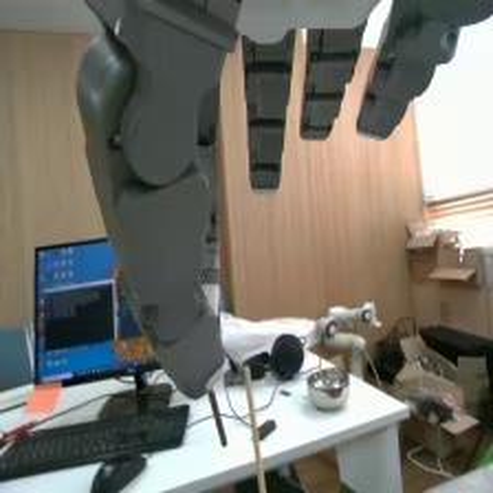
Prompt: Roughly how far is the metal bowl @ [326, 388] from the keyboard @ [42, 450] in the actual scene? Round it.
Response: ~69 cm

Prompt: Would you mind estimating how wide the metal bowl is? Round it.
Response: ~10 cm

